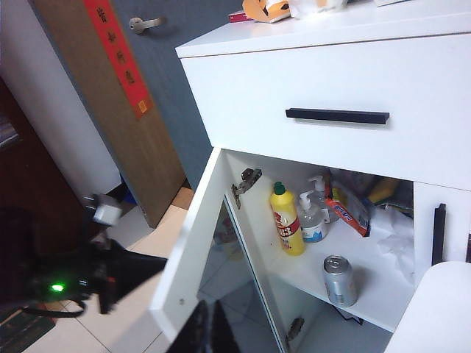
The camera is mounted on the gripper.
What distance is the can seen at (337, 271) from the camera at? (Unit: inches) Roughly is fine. Approximately 28 in
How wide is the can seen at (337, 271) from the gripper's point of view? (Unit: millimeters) Approximately 62 mm
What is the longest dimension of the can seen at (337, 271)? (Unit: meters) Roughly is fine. Approximately 0.12 m
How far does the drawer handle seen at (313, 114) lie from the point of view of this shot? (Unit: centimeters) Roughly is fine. Approximately 48 cm
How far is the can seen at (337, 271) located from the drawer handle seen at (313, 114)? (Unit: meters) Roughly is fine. Approximately 0.39 m
